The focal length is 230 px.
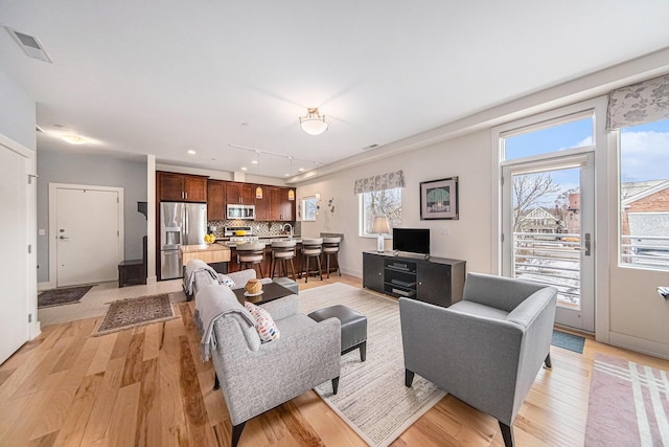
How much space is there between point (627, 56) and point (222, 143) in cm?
529

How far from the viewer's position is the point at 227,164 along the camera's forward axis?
6.03 metres

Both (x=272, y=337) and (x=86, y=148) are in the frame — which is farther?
(x=86, y=148)

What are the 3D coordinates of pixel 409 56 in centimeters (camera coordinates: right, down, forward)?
(66, -149, 209)

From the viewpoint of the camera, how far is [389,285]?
13.7 ft

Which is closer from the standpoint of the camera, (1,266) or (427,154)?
(1,266)

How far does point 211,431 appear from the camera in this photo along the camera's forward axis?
1500 millimetres

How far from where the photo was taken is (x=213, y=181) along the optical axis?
6.37m

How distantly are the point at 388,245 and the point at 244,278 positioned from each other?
9.64 ft

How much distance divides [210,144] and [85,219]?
341 cm

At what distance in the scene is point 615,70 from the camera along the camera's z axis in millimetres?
2275

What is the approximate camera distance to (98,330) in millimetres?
2906

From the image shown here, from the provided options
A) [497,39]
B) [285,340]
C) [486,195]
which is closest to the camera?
[285,340]

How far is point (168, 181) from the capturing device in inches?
214

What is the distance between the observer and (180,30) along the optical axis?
179 centimetres

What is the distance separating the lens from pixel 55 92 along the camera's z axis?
8.62ft

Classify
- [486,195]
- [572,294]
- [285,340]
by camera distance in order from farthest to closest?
[486,195] → [572,294] → [285,340]

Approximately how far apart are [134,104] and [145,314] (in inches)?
112

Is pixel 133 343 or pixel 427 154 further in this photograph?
pixel 427 154

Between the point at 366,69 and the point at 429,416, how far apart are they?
290 centimetres

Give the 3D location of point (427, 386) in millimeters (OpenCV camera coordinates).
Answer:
(745, 1313, 1892)

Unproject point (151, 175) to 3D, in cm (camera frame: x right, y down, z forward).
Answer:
(-394, -103, 505)

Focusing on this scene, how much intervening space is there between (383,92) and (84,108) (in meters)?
3.76
